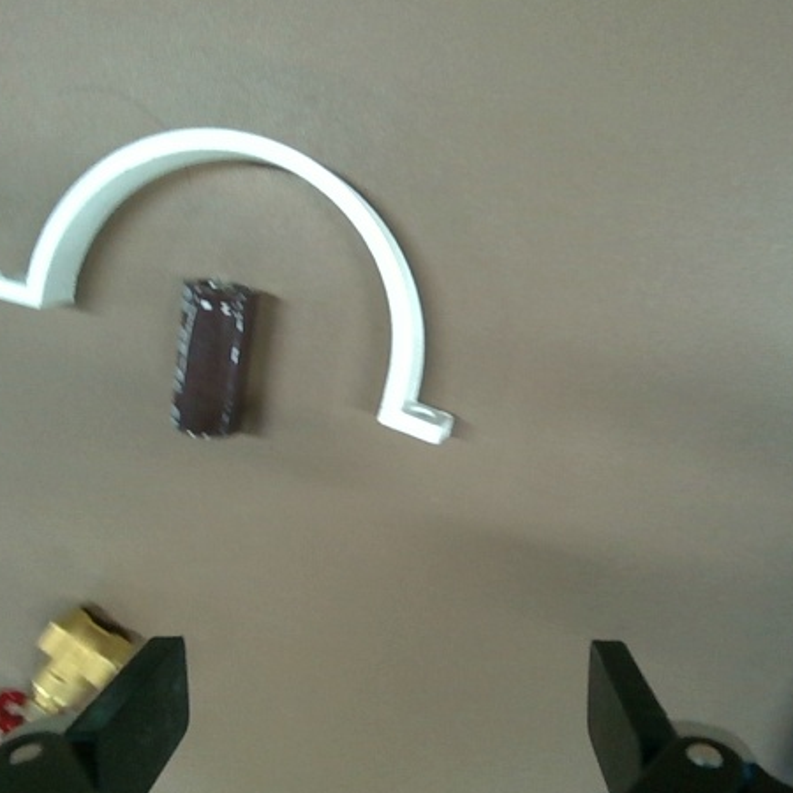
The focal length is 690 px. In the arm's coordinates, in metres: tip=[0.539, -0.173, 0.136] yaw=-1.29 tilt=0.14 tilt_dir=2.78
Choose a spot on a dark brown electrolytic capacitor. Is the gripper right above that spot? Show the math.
Dark brown electrolytic capacitor: pixel (219, 312)
Spot straight below the gripper: (434, 494)
Error right in the image ≈ -0.082 m
Error up in the image ≈ 0.082 m
Image right, in the arm's axes = (cos(yaw), sin(yaw)) = (cos(-1.29), sin(-1.29)) = (0.277, -0.961)
Image up, in the arm's axes = (-sin(yaw), cos(yaw)) = (0.961, 0.277)
Move = error right × image right + error up × image up = -0.082 × (0.277, -0.961) + 0.082 × (0.961, 0.277) = (0.056, 0.102) m
Goal = tip + move = (0.539, -0.173) + (0.056, 0.102) = (0.595, -0.071) m
Distance to move = √(0.056² + 0.102²) = 0.116 m
Lined up (within 0.02 m)? 0.116 ≥ 0.02, so no
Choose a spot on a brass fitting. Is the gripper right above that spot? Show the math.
Brass fitting: pixel (85, 647)
Spot straight below the gripper: (434, 494)
Error right in the image ≈ -0.163 m
Error up in the image ≈ -0.072 m
Image right, in the arm's axes = (cos(yaw), sin(yaw)) = (cos(-1.29), sin(-1.29)) = (0.277, -0.961)
Image up, in the arm's axes = (-sin(yaw), cos(yaw)) = (0.961, 0.277)
Move = error right × image right + error up × image up = -0.163 × (0.277, -0.961) + (-0.072) × (0.961, 0.277) = (-0.114, 0.137) m
Goal = tip + move = (0.539, -0.173) + (-0.114, 0.137) = (0.425, -0.036) m
Distance to move = √((-0.114)² + 0.137²) = 0.178 m
Lined up (within 0.02 m)? 0.178 ≥ 0.02, so no
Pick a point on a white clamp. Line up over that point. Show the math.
White clamp: pixel (148, 159)
Spot straight below the gripper: (434, 494)
Error right in the image ≈ -0.105 m
Error up in the image ≈ 0.141 m
Image right, in the arm's axes = (cos(yaw), sin(yaw)) = (cos(-1.29), sin(-1.29)) = (0.277, -0.961)
Image up, in the arm's axes = (-sin(yaw), cos(yaw)) = (0.961, 0.277)
Move = error right × image right + error up × image up = -0.105 × (0.277, -0.961) + 0.141 × (0.961, 0.277) = (0.106, 0.140) m
Goal = tip + move = (0.539, -0.173) + (0.106, 0.140) = (0.645, -0.033) m
Distance to move = √(0.106² + 0.140²) = 0.176 m
Lined up before moving (within 0.02 m)? 0.176 ≥ 0.02, so no
